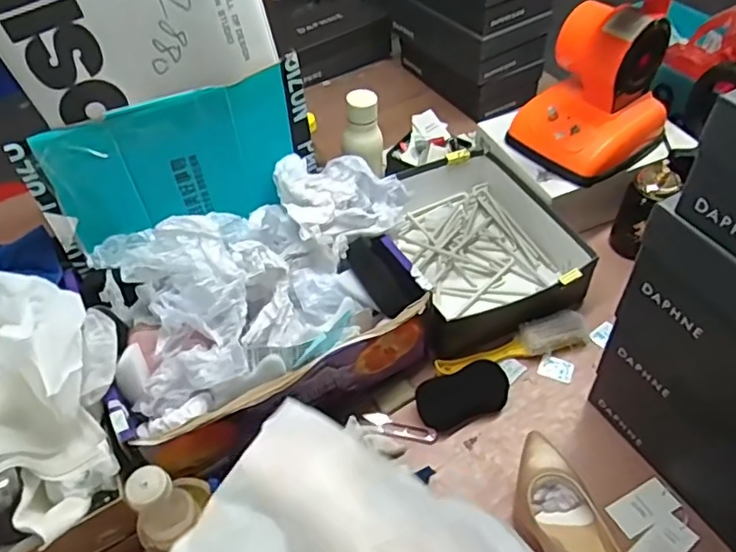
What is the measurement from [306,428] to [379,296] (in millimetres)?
267

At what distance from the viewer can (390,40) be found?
4.626 ft

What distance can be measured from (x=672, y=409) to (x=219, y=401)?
20.08 inches

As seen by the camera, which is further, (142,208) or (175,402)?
(142,208)

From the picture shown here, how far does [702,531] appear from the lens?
0.683 meters

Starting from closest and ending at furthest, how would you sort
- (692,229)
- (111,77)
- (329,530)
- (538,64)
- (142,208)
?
(329,530)
(692,229)
(111,77)
(142,208)
(538,64)

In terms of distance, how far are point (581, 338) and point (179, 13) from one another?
0.658 meters

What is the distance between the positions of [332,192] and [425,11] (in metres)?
0.557

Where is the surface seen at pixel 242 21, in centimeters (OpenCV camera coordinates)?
(-14.4, -29.1, 70.4)

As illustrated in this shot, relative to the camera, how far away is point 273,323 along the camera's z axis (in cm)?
75.4

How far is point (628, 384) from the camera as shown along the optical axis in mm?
705

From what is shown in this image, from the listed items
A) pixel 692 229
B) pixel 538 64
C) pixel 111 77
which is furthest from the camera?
pixel 538 64

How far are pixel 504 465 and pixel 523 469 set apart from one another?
6.4 cm

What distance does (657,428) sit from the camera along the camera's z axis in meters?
0.696

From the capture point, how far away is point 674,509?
697mm

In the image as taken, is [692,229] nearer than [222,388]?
Yes

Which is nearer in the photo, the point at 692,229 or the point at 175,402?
the point at 692,229

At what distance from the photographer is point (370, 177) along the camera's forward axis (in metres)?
0.843

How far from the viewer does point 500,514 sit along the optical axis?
710 mm

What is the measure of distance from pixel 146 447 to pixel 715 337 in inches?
22.75

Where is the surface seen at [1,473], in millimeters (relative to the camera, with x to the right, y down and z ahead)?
(-378, 205, 626)

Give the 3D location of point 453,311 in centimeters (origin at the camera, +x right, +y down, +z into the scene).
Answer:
(12.9, 5.4, 91.4)

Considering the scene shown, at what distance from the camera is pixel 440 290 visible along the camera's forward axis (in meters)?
0.937
